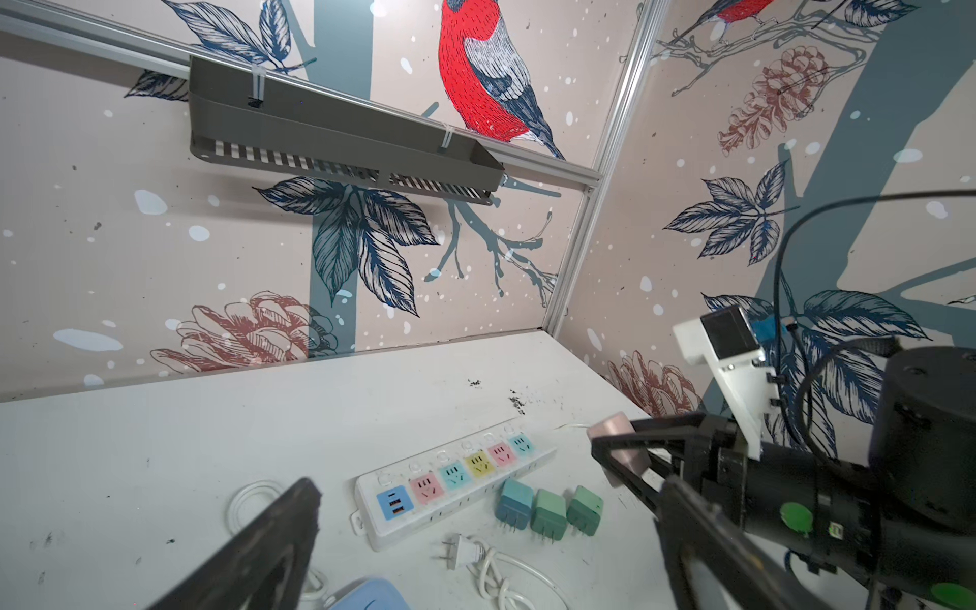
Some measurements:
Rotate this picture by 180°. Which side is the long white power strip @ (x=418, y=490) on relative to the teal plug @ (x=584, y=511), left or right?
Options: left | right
right
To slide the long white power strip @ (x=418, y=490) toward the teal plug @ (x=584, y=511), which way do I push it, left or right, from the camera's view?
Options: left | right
right
